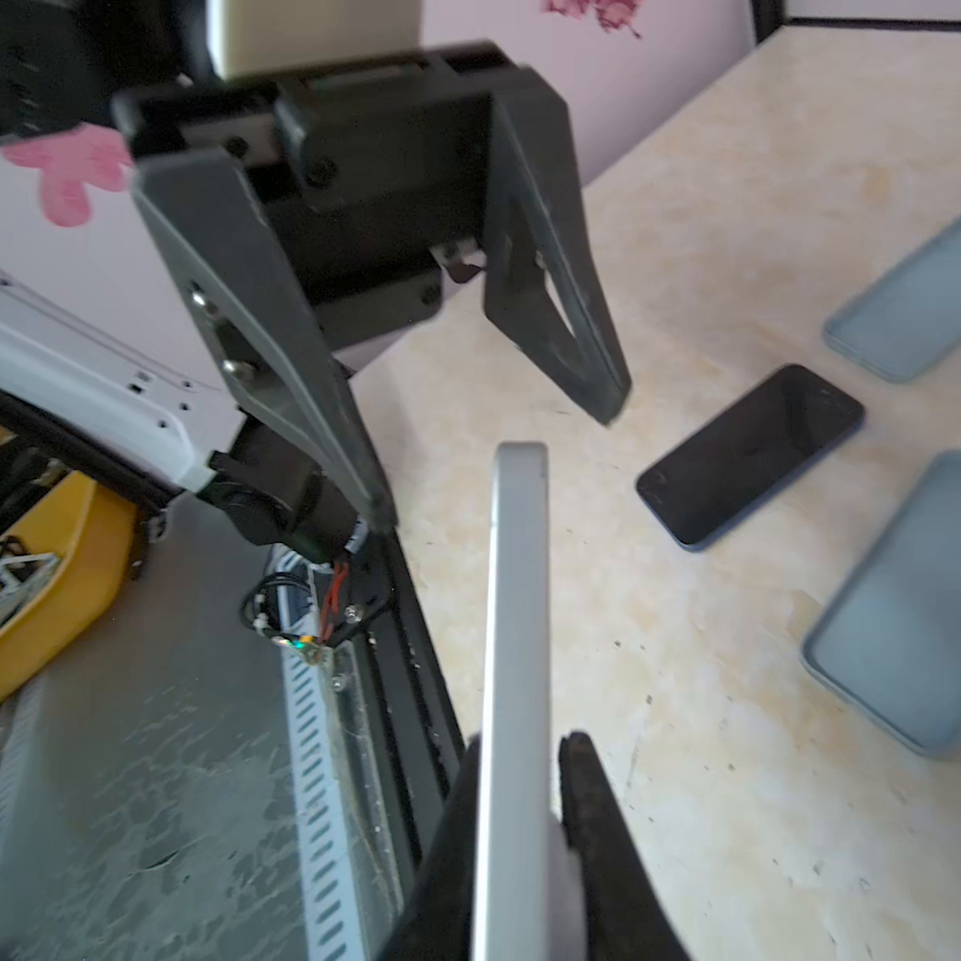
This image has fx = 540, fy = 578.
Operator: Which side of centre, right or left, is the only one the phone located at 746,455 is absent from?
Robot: left
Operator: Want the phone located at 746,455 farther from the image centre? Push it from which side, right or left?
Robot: left
